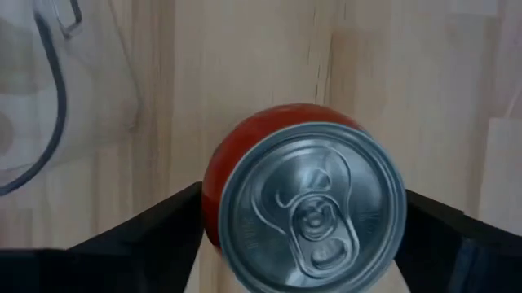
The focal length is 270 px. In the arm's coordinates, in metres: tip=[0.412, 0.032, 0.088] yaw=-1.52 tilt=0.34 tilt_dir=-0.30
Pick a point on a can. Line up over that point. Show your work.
Can: at (305, 194)
Spot straight below the gripper: (287, 195)
Error right in the picture: about -0.003 m
Error up in the picture: about 0.007 m
Picture right, in the arm's axes = (cos(yaw), sin(yaw)) = (cos(-1.52), sin(-1.52)) = (0.051, -0.999)
Picture up, in the arm's axes = (-sin(yaw), cos(yaw)) = (0.999, 0.051)
Move = error right * picture right + error up * picture up = -0.003 * (0.051, -0.999) + 0.007 * (0.999, 0.051) = (0.007, 0.003) m
New position = tip + move = (0.412, 0.032) + (0.007, 0.003) = (0.419, 0.035) m
Length of the move = sqrt(0.007^2 + 0.003^2) = 0.008 m
Lined up before moving (within 0.02 m)? 0.008 < 0.02, so yes
